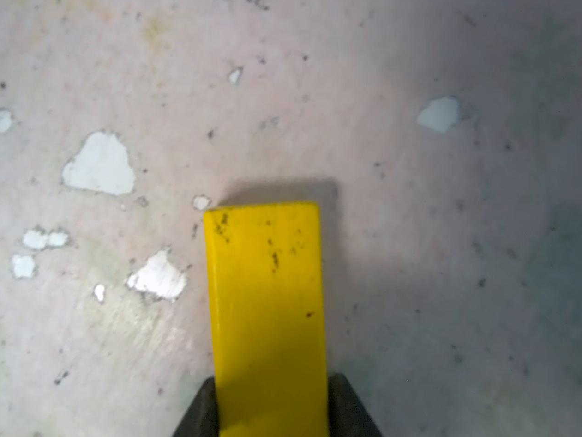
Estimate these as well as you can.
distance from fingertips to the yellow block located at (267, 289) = 0.035 m
